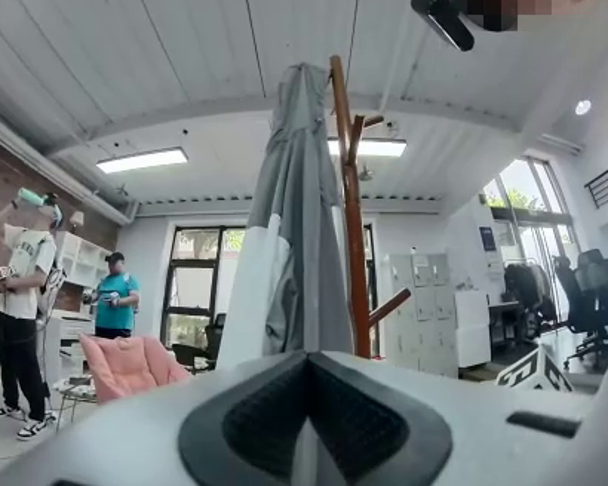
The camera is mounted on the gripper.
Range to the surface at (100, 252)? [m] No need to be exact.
3.22 metres
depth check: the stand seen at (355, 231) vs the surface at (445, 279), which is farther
the surface at (445, 279)
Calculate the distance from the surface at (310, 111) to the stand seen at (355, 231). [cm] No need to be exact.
27 centimetres
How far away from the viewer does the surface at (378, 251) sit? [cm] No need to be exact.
367 centimetres
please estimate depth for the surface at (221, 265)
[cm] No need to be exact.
384 centimetres
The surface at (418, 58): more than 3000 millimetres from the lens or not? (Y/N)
N
